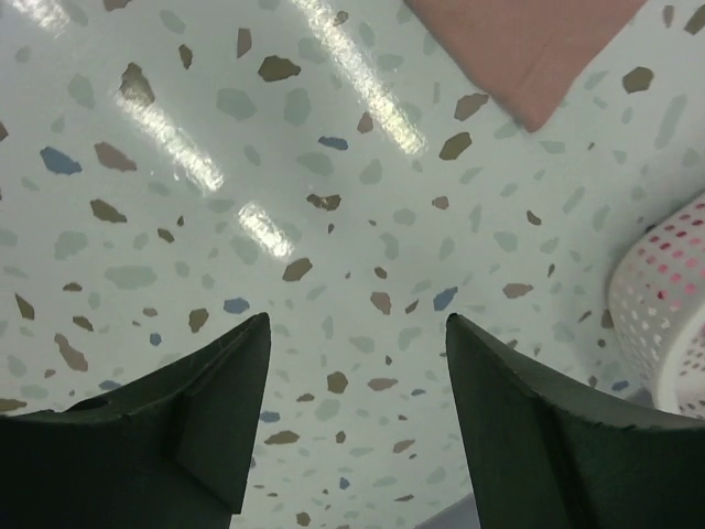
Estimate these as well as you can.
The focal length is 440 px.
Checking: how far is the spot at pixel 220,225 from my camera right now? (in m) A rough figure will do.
0.25m.
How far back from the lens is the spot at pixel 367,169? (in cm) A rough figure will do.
25cm.
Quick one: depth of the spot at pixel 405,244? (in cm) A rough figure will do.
27cm.
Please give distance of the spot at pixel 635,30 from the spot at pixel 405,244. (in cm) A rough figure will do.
17cm.
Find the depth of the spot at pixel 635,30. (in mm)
235mm.
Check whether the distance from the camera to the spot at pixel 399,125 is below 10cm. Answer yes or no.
No.
